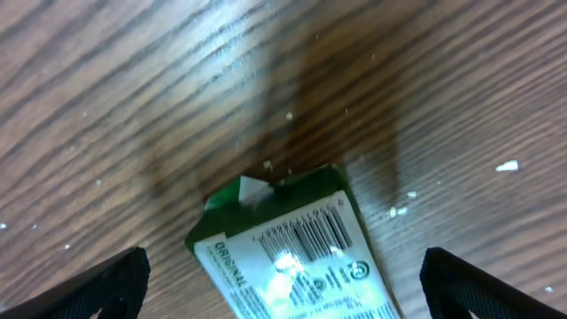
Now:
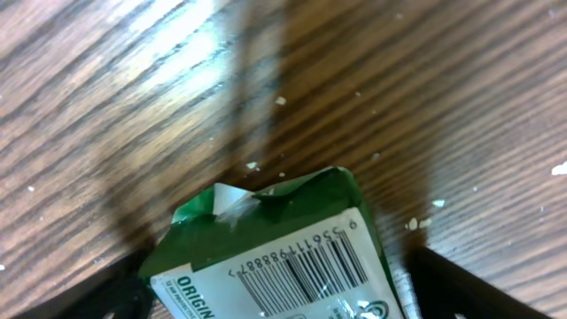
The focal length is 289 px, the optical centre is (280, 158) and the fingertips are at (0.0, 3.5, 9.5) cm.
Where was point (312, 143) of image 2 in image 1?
[313, 148]
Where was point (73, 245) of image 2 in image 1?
[125, 228]
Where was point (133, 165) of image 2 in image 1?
[177, 164]
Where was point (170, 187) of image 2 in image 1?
[205, 181]
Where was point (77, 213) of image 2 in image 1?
[131, 202]
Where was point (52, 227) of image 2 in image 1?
[110, 213]
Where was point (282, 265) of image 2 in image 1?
[291, 232]
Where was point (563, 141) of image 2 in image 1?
[503, 145]
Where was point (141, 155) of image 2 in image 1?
[183, 156]
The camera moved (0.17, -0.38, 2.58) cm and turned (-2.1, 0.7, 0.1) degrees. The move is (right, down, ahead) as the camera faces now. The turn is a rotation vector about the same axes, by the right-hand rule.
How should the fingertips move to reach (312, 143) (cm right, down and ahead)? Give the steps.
In image 1: (313, 148)
Lens distortion: small
With the camera's turn undone = (313, 148) rotated by (2.1, -0.7, -0.1) degrees = (309, 137)
Shift in y = 137 - 143 = -6 px, too small to triangulate
Depth ≈ 7.8 cm
Right of the camera = (x - centre x) · depth / focal length = (312 - 280) · 7.8 / 289 = 0.9 cm
Down from the camera = (y - centre y) · depth / focal length = (143 - 158) · 7.8 / 289 = -0.4 cm
Offset = (right, down, depth) - fingertips = (0.9, -0.4, 7.8) - (0.0, 3.5, 9.5) = (0.9, -3.9, -1.7) cm
Would closing now pinch that exact spot? no
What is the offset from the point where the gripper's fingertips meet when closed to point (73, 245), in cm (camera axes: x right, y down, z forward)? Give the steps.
In image 1: (125, 228)
Lens distortion: small
With the camera's turn undone = (125, 228) rotated by (2.1, -0.7, -0.1) degrees = (122, 218)
Shift in x = 122 - 73 = 49 px
Pixels from centre = 122 - 280 = -158 px
Depth = (focal length · move right - pixels from centre · move ahead) / shift = (289 · 0.17 - (-158) · 2.58) / 49 = (49.13 - (-407.64)) / 49 = 456.77 / 49 = 9.3 cm
Right of the camera = (x - centre x) · depth / focal length = (73 - 280) · 9.3 / 289 = -6.7 cm
Down from the camera = (y - centre y) · depth / focal length = (245 - 158) · 9.3 / 289 = 2.8 cm
Offset = (right, down, depth) - fingertips = (-6.7, 2.8, 9.3) - (0.0, 3.5, 9.5) = (-6.7, -0.7, -0.2) cm
Would closing now pinch that exact spot? no
